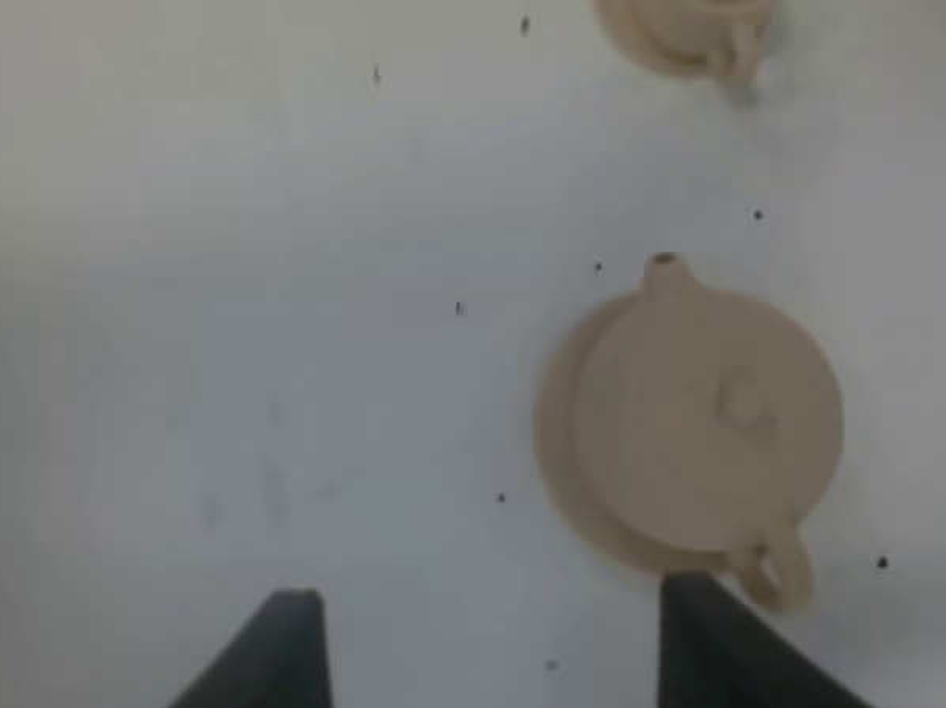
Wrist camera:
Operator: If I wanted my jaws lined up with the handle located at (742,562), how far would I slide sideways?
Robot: Right: 10.4 cm
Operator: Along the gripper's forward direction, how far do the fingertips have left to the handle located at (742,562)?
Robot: Around 17.7 cm
